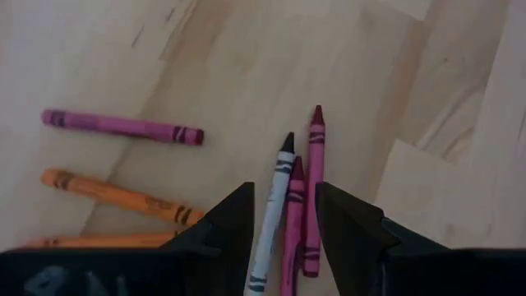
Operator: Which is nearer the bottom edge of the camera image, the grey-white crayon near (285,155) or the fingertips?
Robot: The fingertips are nearer the bottom of the camera image than the grey-white crayon near (285,155).
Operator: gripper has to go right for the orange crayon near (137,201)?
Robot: no
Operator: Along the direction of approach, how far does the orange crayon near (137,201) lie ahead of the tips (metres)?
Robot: The orange crayon near (137,201): 0.019 m.
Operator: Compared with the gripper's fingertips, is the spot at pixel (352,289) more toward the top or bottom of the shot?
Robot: The spot at pixel (352,289) is nearer the bottom of the shot than the gripper's fingertips.
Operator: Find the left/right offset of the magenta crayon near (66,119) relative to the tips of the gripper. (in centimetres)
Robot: It comes to 11.1 cm to the left.
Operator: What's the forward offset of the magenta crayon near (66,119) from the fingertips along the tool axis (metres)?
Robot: Roughly 0.035 m.
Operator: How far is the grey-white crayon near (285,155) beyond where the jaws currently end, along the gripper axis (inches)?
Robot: Something like 1.4 in.
